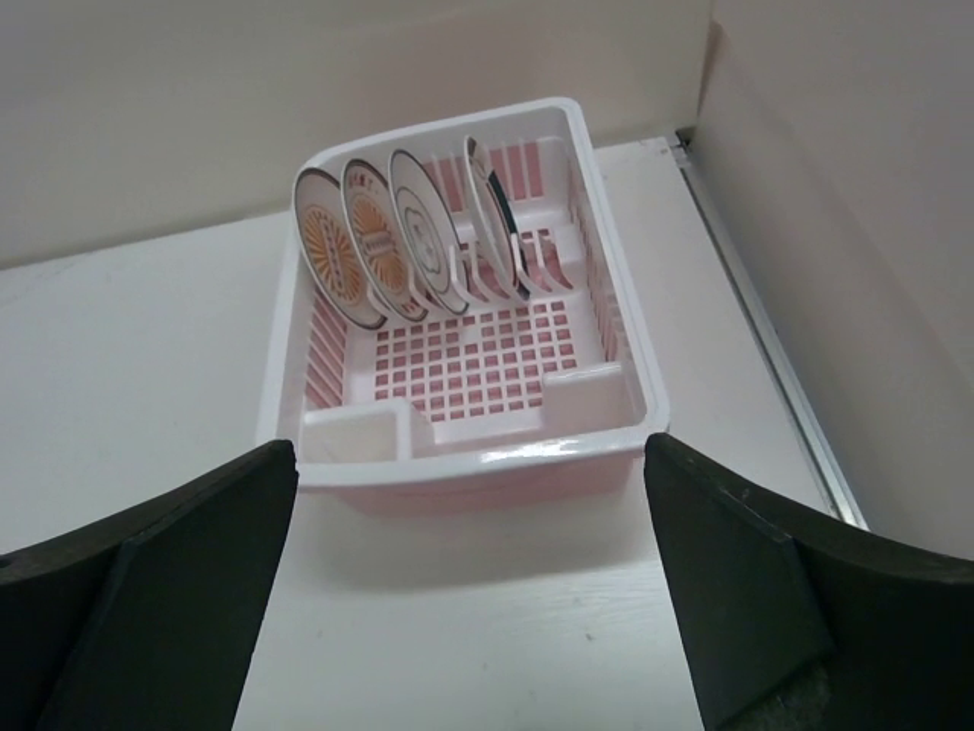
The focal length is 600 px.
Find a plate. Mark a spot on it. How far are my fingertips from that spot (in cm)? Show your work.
Where the fingertips would meet: pixel (468, 447), depth ≈ 14.9 cm
Plate: pixel (329, 255), depth ≈ 62.4 cm
Ahead = object depth - fingertip depth = 62.4 - 14.9 = 47.5 cm
Right of the fingertips ≈ -16.2 cm
Down from the fingertips ≈ -13.8 cm
Distance = sqrt(ahead^2 + right^2 + down^2) = sqrt(47.5^2 + (-16.2)^2 + (-13.8)^2) = 52.0 cm
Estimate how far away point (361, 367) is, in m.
0.66
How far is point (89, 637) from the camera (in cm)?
7.3
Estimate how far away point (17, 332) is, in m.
0.80
